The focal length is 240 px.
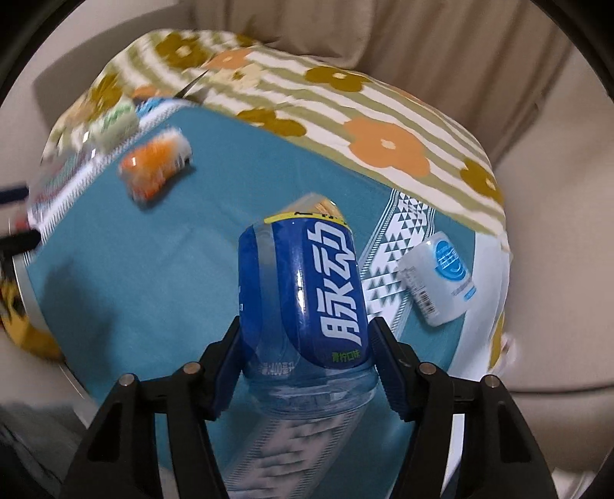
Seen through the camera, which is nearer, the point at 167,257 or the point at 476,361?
the point at 476,361

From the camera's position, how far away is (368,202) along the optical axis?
0.273 m

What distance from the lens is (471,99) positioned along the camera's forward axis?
2.547ft

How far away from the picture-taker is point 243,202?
9.69 inches

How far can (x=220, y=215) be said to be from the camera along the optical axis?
235mm

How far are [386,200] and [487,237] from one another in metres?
0.176

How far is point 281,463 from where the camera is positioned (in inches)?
5.75

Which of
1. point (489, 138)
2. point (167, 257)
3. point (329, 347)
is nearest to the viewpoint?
point (329, 347)

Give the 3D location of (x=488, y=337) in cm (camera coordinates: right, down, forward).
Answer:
(16.5, 7.0, 16.1)

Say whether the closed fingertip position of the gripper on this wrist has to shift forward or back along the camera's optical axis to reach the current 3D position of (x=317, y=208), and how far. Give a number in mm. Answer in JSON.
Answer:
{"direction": "forward", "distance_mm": 53}

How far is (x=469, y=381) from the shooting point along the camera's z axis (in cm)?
6.5

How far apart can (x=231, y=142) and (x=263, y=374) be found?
30.4cm

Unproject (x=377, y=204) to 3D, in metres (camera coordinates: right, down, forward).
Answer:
(0.085, -0.070, 0.274)

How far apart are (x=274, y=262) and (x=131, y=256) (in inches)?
8.02

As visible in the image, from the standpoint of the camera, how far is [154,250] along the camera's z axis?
20.7 centimetres

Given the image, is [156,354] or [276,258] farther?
[156,354]

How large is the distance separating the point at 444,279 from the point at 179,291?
0.240m

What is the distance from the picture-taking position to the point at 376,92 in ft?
2.443

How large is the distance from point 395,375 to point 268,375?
0.048 meters

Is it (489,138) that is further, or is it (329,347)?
(489,138)

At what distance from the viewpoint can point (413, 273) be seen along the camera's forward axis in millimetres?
200

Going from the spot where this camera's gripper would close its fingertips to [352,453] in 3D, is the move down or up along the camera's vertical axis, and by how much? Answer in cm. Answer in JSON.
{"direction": "down", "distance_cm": 13.5}

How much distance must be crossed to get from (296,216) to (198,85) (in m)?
0.974

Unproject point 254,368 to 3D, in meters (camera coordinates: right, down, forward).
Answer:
(-0.021, 0.043, 0.086)

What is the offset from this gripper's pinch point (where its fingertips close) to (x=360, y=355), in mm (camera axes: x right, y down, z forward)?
(21, 2, -40)

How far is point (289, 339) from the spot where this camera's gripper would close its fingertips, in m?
0.046

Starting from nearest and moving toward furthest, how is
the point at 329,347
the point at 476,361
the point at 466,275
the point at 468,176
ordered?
the point at 329,347 < the point at 476,361 < the point at 466,275 < the point at 468,176
